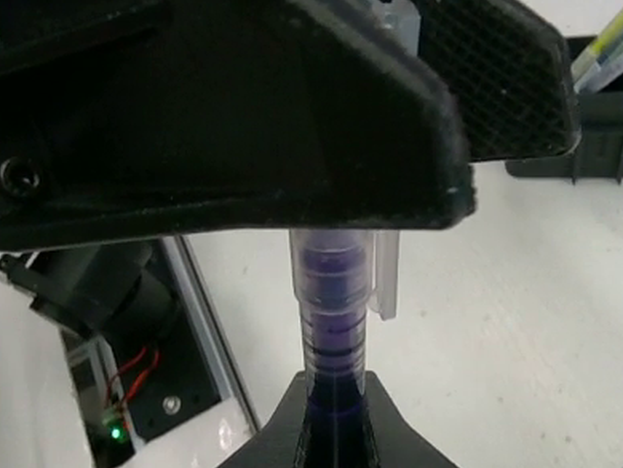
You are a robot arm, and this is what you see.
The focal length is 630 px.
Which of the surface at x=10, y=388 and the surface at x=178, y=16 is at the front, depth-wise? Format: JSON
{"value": "surface at x=178, y=16"}
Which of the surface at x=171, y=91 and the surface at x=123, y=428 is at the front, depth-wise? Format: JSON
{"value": "surface at x=171, y=91"}
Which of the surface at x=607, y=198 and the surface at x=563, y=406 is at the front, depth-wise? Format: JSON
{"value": "surface at x=563, y=406"}
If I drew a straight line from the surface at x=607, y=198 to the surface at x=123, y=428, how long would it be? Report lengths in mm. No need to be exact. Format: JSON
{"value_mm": 415}
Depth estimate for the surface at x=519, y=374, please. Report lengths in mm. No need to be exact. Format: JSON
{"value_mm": 425}
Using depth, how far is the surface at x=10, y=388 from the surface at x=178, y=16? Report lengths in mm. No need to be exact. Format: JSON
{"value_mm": 548}
